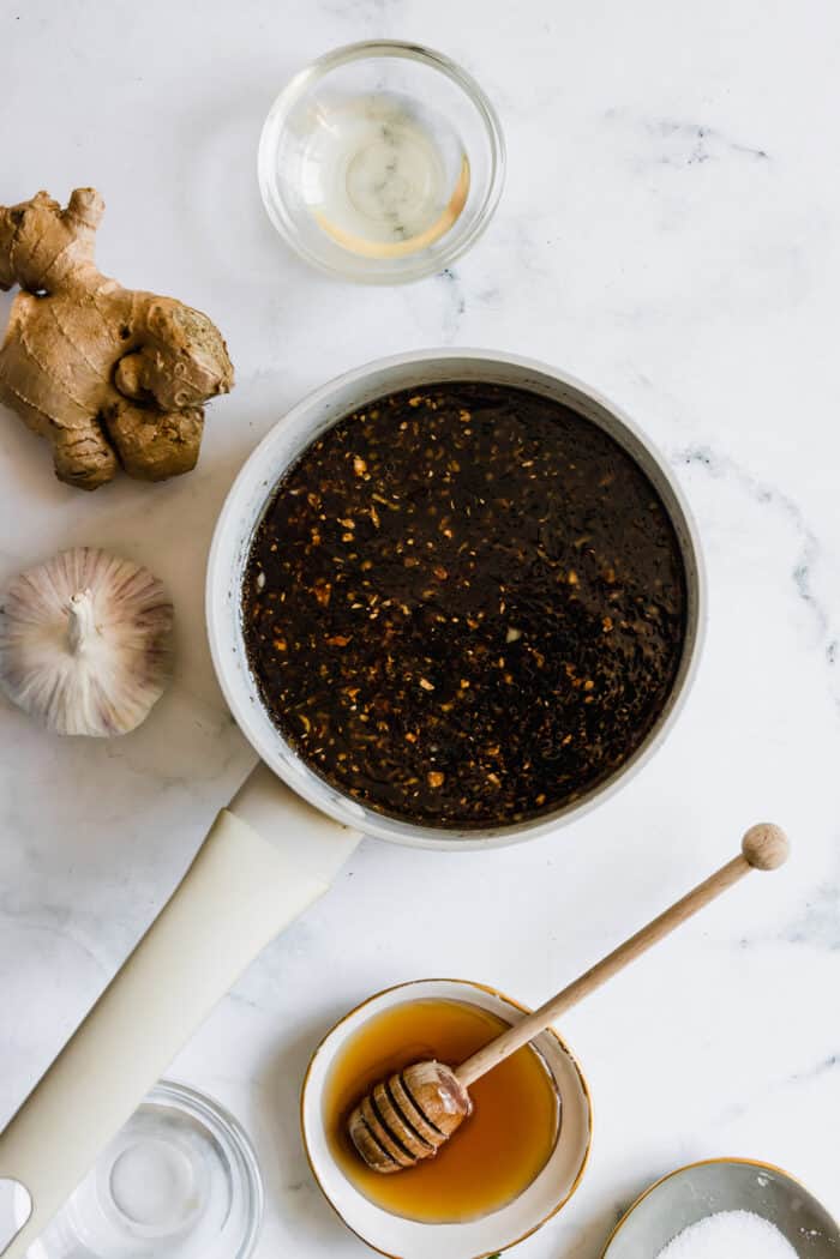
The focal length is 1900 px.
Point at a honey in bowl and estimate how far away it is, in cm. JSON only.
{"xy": [483, 1136], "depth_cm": 64.3}
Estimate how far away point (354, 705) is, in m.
0.58
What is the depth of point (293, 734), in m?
0.59
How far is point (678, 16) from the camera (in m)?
0.63
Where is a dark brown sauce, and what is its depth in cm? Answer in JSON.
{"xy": [466, 607], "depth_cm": 58.1}
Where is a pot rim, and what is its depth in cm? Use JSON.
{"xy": [244, 532], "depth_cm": 58.4}
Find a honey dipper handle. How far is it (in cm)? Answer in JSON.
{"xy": [749, 857], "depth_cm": 59.2}
